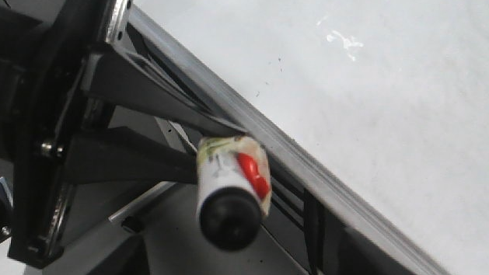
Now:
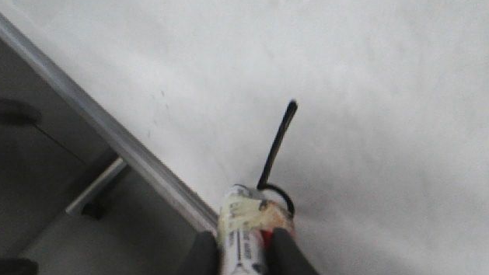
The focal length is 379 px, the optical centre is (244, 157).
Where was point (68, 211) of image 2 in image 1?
[111, 219]
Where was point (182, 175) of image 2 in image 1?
[282, 126]
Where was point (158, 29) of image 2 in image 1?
[287, 7]
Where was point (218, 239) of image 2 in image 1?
on the gripper
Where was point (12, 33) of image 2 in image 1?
[145, 20]
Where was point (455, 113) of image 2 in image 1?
out of view
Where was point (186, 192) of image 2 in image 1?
[283, 140]
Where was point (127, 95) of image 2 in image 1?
[245, 63]
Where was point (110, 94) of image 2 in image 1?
[229, 63]
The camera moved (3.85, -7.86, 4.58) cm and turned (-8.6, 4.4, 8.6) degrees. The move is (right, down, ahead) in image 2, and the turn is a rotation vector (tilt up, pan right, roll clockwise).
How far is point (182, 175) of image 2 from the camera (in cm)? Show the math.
Match in image 1: (282, 126)
Lens distortion: small
With the camera's turn undone = (282, 126) rotated by (8.6, -4.4, -8.6) degrees = (244, 65)
Shift in y = 65 - 175 = -110 px
Pixels from centre = 65 - 157 = -92 px
Depth = (focal length * move down - pixels from centre * move ahead) / shift = (379 * (-7.86) - (-92) * 4.58) / (-110) = (-2978.94 - (-421.36)) / (-110) = -2557.58 / (-110) = 23.3 cm
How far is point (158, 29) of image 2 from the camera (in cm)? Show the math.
Match in image 1: (287, 7)
Lens distortion: small
With the camera's turn undone = (287, 7) rotated by (8.6, -4.4, -8.6) degrees = (231, -66)
Shift in y = -66 - 29 = -95 px
Pixels from centre = -66 - 157 = -223 px
Depth = (focal length * move down - pixels from centre * move ahead) / shift = (379 * (-7.86) - (-223) * 4.58) / (-95) = (-2978.94 - (-1021.34)) / (-95) = -1957.6 / (-95) = 20.6 cm
